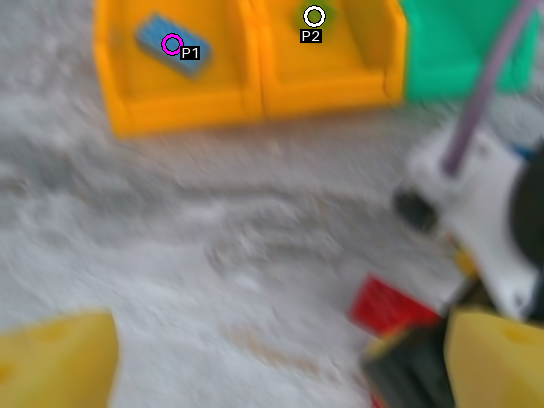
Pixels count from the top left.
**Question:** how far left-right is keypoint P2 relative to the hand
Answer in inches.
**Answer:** Right by 1.2 inches

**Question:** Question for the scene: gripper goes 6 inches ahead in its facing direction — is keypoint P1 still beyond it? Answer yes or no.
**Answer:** Yes

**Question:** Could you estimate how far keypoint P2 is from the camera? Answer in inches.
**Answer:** About 17.7 inches

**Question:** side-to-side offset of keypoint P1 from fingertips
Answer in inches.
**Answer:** Left by 3.8 inches

